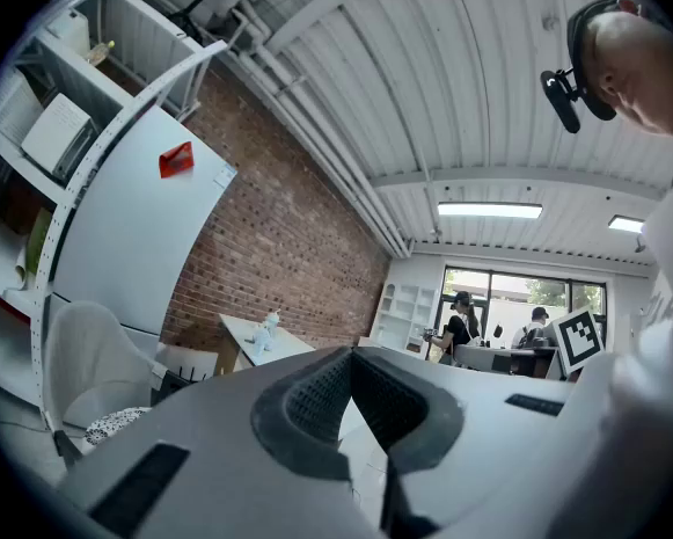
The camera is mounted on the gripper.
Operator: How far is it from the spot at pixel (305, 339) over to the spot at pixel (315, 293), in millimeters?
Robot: around 583 mm
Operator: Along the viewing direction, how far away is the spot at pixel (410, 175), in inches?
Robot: around 74.8 in
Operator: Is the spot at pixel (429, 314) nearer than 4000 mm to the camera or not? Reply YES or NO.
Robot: YES
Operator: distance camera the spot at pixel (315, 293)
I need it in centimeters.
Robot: around 215.6 cm
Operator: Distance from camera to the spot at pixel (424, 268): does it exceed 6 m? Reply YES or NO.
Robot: NO
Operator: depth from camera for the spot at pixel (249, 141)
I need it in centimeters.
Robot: around 124.7 cm
